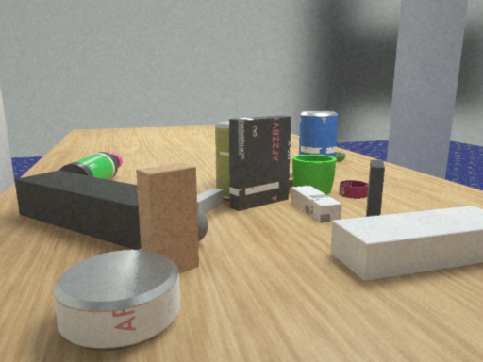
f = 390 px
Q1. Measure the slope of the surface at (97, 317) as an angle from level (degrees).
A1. around 90°

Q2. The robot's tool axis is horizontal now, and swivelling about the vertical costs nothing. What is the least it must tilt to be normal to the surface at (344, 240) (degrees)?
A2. around 0°

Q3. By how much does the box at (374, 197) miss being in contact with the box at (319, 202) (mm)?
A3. around 29 mm

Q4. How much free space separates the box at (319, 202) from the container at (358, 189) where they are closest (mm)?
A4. around 58 mm

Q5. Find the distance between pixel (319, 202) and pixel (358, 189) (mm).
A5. around 118 mm

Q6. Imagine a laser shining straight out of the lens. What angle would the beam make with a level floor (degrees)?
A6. around 14°

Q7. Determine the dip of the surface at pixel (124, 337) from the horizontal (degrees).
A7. around 90°

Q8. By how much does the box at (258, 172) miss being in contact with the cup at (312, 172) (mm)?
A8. around 30 mm

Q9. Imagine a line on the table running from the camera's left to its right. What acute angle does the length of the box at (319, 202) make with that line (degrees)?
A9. around 74°

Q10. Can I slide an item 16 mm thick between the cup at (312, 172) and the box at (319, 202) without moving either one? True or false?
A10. true

